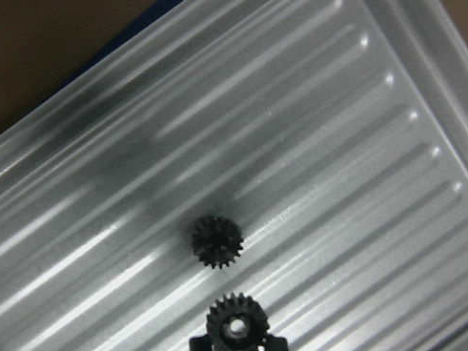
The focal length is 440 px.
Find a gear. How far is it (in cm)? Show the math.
Position in the image: (237, 325)
Edges: (207, 327), (268, 327)
Size in pixels = 268 − 207 = 61 px
Actual size ≈ 2.2 cm
Distance from the camera = focal length × actual size ÷ size in pixels = 440 × 2.2 ÷ 61 = 15.9 cm
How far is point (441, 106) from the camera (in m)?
0.19
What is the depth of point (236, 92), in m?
0.19
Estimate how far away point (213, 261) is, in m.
0.18
